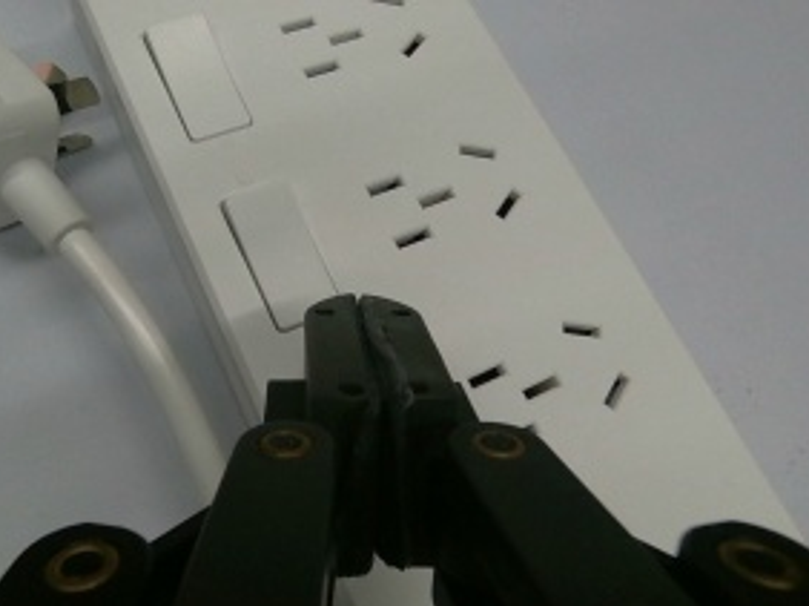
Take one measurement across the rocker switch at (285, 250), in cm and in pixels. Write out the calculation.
True span ≈ 1.4 cm
Edges: (249, 267), (314, 238)
Apparent span = √((314 - 249)² + (267 - 238)²) = 71 px
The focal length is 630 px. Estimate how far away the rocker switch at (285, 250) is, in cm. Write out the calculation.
Distance from the camera = focal length × true span / apparent span = 630 × 1.4 / 71 = 12.4 cm
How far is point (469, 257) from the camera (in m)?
0.125
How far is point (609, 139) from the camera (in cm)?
17.2
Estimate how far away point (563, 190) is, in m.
0.133
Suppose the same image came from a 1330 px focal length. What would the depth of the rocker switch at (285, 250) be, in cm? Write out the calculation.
Distance from the camera = focal length × true span / apparent span = 1330 × 1.4 / 71 = 26.2 cm
